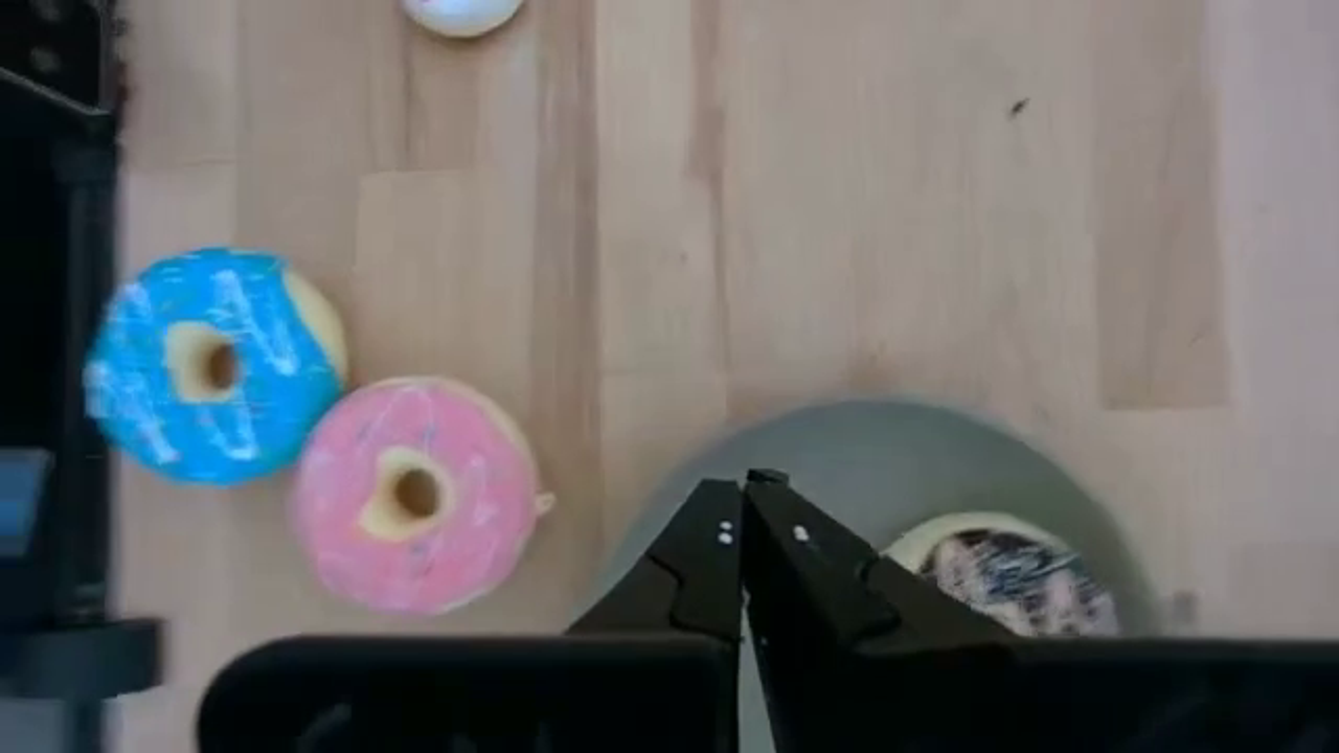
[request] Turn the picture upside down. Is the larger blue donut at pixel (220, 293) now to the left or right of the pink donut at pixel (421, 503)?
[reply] right
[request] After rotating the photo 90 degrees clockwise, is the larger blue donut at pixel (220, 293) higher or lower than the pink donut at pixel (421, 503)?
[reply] higher
